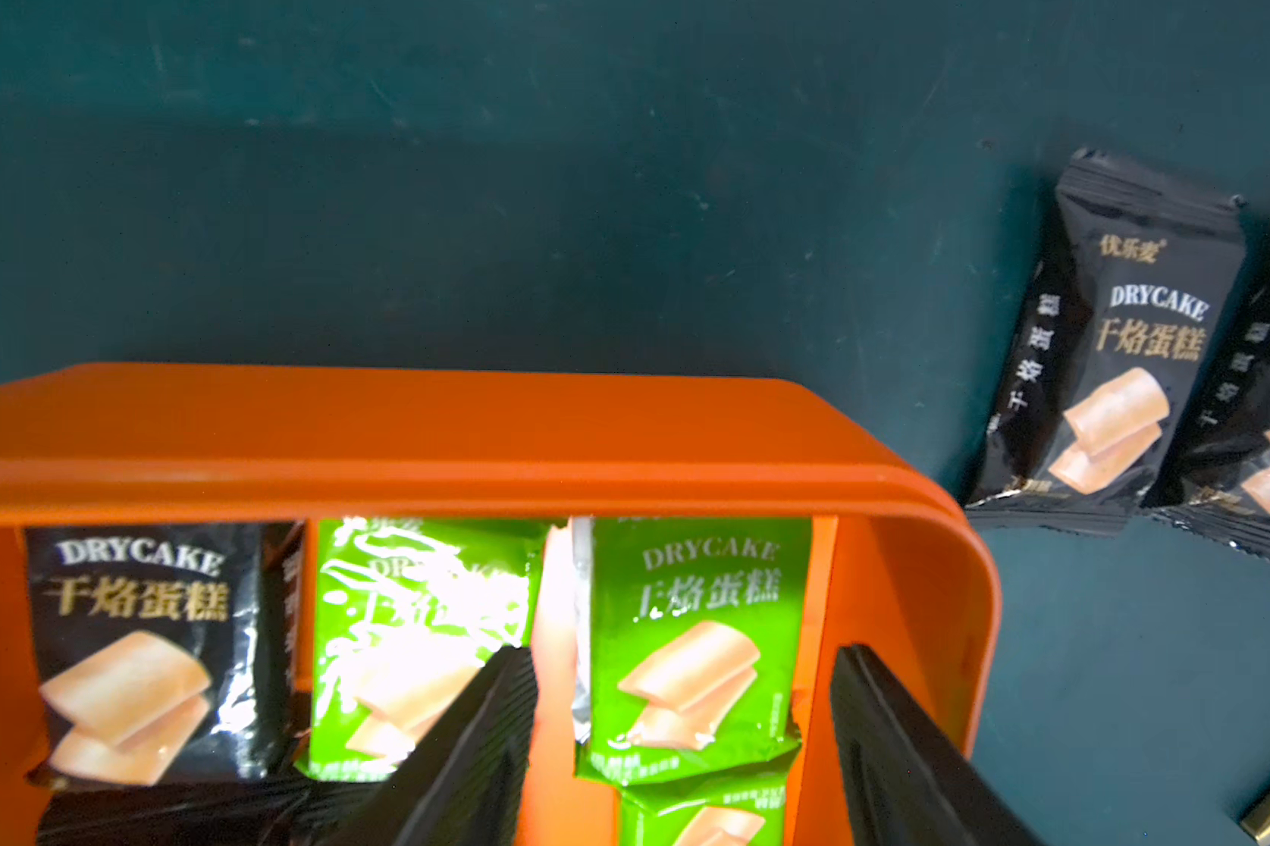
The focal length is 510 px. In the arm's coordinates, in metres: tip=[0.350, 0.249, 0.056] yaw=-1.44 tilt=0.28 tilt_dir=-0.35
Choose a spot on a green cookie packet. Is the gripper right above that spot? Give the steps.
Green cookie packet: pixel (714, 813)
Where the gripper would land: (674, 614)
Error right in the picture ≈ 0.011 m
Error up in the picture ≈ -0.059 m
Picture right, in the arm's axes = (cos(yaw), sin(yaw)) = (cos(-1.44), sin(-1.44)) = (0.130, -0.991)
Picture up, in the arm's axes = (-sin(yaw), cos(yaw)) = (0.991, 0.130)
Move = error right · picture right + error up · picture up = 0.011 · (0.130, -0.991) + (-0.059) · (0.991, 0.130) = (-0.057, -0.019) m
New position = tip + move = (0.350, 0.249) + (-0.057, -0.019) = (0.293, 0.230) m
Length of the move = √((-0.057)² + (-0.019)²) = 0.060 m
Lined up (within 0.02 m)? 0.060 ≥ 0.02, so no
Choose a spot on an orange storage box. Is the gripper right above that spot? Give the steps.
Orange storage box: pixel (92, 444)
Where the gripper would land: (674, 614)
Error right in the picture ≈ -0.082 m
Error up in the picture ≈ 0.050 m
Picture right, in the arm's axes = (cos(yaw), sin(yaw)) = (cos(-1.44), sin(-1.44)) = (0.130, -0.991)
Picture up, in the arm's axes = (-sin(yaw), cos(yaw)) = (0.991, 0.130)
Move = error right · picture right + error up · picture up = -0.082 · (0.130, -0.991) + 0.050 · (0.991, 0.130) = (0.039, 0.088) m
New position = tip + move = (0.350, 0.249) + (0.039, 0.088) = (0.389, 0.337) m
Length of the move = √(0.039² + 0.088²) = 0.096 m
Lined up (within 0.02 m)? 0.096 ≥ 0.02, so no
